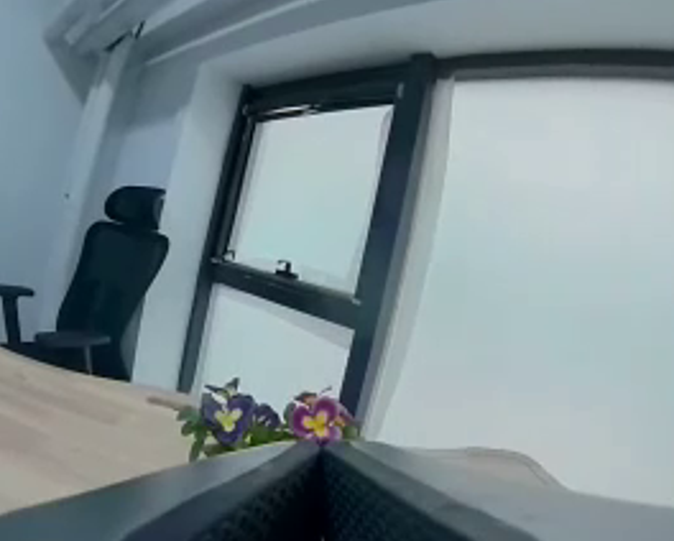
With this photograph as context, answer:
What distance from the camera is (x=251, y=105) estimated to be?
5.460ft

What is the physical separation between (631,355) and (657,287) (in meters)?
0.194

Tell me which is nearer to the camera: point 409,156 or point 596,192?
point 596,192

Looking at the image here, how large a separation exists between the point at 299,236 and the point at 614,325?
1103 millimetres

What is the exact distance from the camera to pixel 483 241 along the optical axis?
3.750 feet

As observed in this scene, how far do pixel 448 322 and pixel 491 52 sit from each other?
869 mm

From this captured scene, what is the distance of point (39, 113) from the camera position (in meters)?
1.762

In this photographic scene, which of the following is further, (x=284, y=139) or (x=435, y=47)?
(x=284, y=139)

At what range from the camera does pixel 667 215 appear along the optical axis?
862 millimetres

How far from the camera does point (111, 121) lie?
180.8cm

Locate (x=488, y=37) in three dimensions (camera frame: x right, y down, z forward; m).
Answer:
(0.459, -0.690, 1.005)

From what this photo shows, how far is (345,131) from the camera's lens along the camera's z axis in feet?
4.651

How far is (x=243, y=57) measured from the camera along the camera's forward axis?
55.08 inches

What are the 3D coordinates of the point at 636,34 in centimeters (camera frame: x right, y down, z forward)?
(81.0, -61.9, 79.0)

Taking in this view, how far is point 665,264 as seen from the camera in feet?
2.825

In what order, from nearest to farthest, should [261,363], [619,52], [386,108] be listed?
[619,52]
[386,108]
[261,363]

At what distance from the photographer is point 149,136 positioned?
1.679 meters

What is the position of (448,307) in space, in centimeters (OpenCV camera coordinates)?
(34.8, 11.6, 118.7)

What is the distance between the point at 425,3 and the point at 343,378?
1.139 m

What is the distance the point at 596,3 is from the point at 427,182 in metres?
0.700

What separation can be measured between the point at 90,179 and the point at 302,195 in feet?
3.811

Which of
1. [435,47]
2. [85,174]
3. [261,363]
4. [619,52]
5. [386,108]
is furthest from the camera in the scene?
[85,174]

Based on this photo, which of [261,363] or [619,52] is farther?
[261,363]
